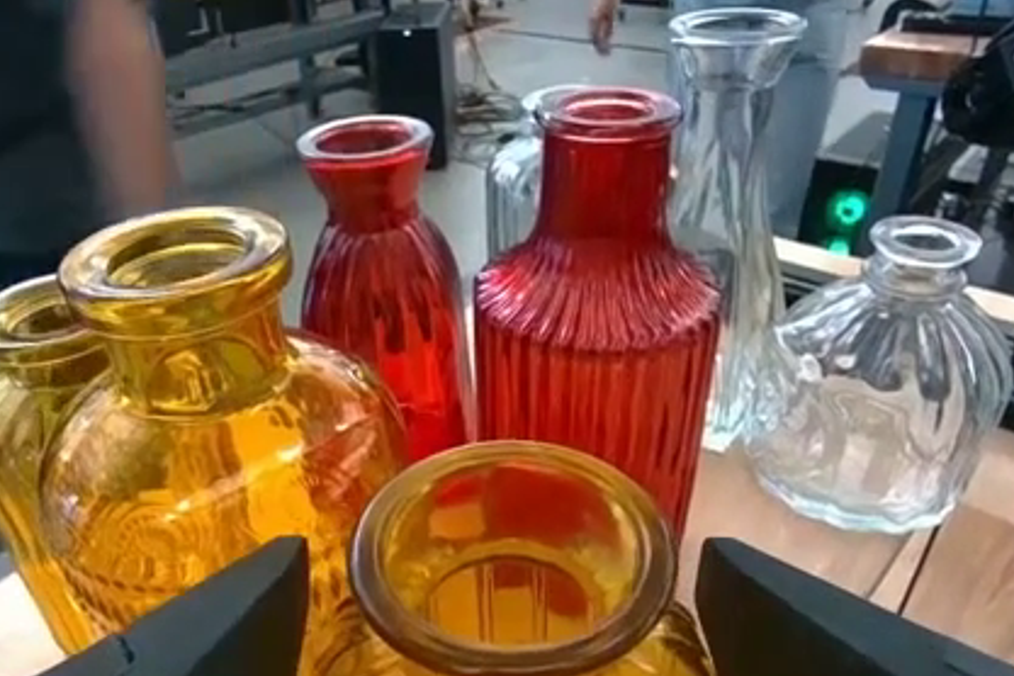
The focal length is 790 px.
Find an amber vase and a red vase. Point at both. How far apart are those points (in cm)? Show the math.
Amber vase: at (44, 356), depth ≈ 16.3 cm
Red vase: at (380, 297), depth ≈ 22.1 cm
Difference in the image plane ≈ 6.9 cm
Depth difference = 22.1 - 16.3 = 5.8 cm
Total distance = √(difference in the image plane² + depth difference²) = √(6.9² + 5.8²) = 9.0 cm
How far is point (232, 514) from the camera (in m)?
0.129
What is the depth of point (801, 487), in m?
0.244
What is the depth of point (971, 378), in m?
0.210
